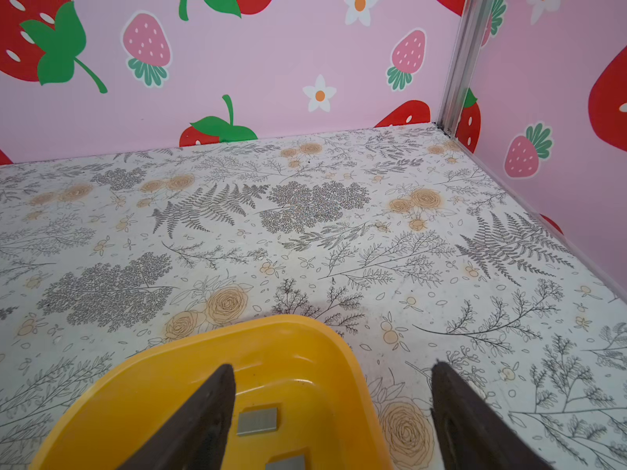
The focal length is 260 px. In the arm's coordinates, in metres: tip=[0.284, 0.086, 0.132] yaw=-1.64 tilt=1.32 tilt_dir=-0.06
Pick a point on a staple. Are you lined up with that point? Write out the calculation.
Staple: at (256, 422)
Spot straight below the gripper: (336, 455)
Offset right in the picture ≈ -0.054 m
Offset up in the picture ≈ 0.017 m
Picture right, in the arm's axes = (cos(yaw), sin(yaw)) = (cos(-1.64), sin(-1.64)) = (-0.069, -0.998)
Picture up, in the arm's axes = (-sin(yaw), cos(yaw)) = (0.998, -0.069)
Move = offset right · picture right + offset up · picture up = -0.054 · (-0.069, -0.998) + 0.017 · (0.998, -0.069) = (0.021, 0.053) m
New position = tip + move = (0.284, 0.086) + (0.021, 0.053) = (0.305, 0.139) m
Distance to move = √(0.021² + 0.053²) = 0.057 m
Lined up (within 0.02 m)? 0.057 ≥ 0.02, so no
